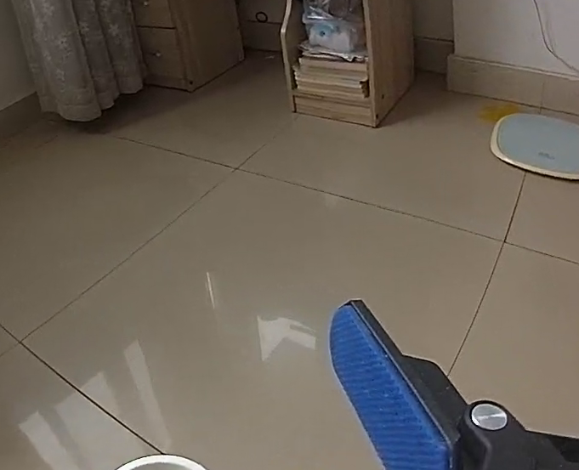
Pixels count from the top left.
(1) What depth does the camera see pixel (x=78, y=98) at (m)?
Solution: 1.266 m
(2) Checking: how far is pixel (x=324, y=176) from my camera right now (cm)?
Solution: 109.5 cm
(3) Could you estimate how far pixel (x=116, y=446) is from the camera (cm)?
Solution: 63.0 cm
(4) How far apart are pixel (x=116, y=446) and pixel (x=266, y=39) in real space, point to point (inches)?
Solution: 55.7 in
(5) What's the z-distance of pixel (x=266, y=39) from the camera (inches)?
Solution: 66.1 in
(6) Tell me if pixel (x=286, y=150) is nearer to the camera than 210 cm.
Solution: yes
